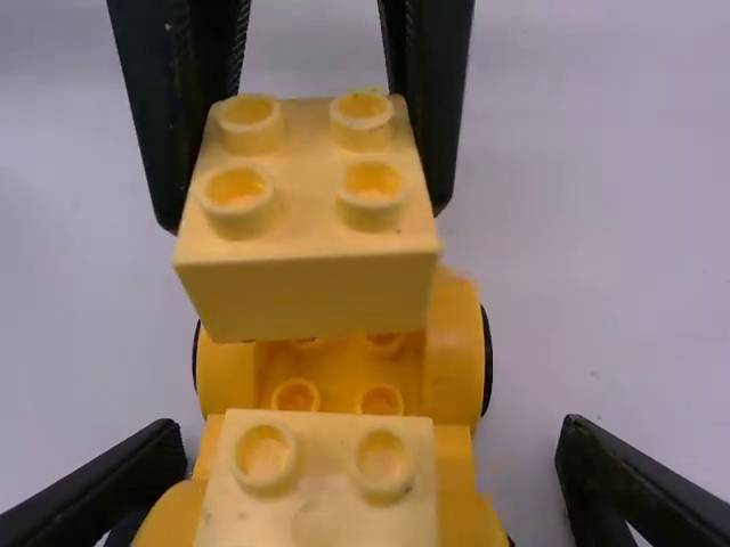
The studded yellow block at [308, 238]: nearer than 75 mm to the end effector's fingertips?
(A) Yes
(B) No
(A) Yes
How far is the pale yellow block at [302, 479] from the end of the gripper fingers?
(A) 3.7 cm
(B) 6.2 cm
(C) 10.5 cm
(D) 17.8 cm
(A) 3.7 cm
